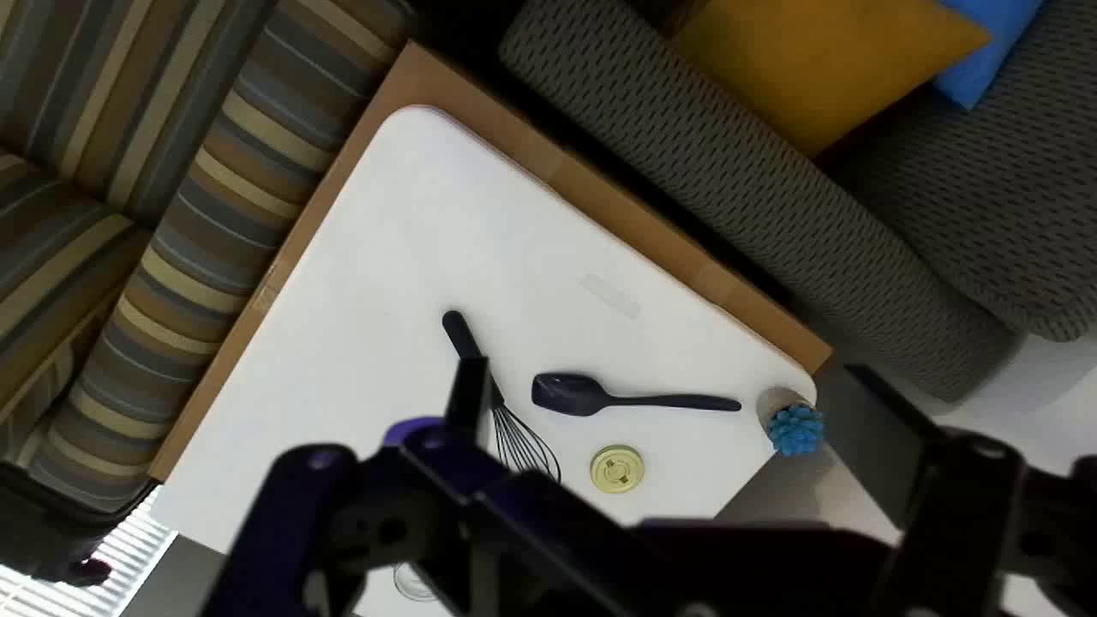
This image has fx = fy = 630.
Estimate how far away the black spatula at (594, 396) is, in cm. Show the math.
Actual span ≈ 22.0 cm
Edges: (531, 389), (707, 411)
Span in pixels = √((707 − 531)² + (411 − 389)²) = 177 px
Distance from the camera = focal length × actual span / span in pixels = 630 × 22.0 / 177 = 78.3 cm
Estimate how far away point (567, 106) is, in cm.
70.2
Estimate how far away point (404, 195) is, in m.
0.653
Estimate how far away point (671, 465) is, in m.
0.796
